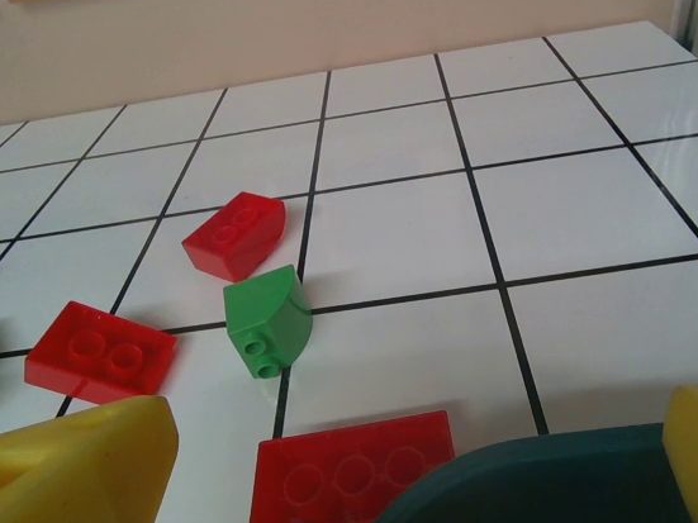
If a line-scan sensor read this frame column by column starting from the right edge, which would it capture first, the green brick located at [269, 317] or the red lego located at [96, 356]? -> the green brick
In a selfie-style mirrored version of this photo, is the red lego located at [96, 356] on the right side? -> yes
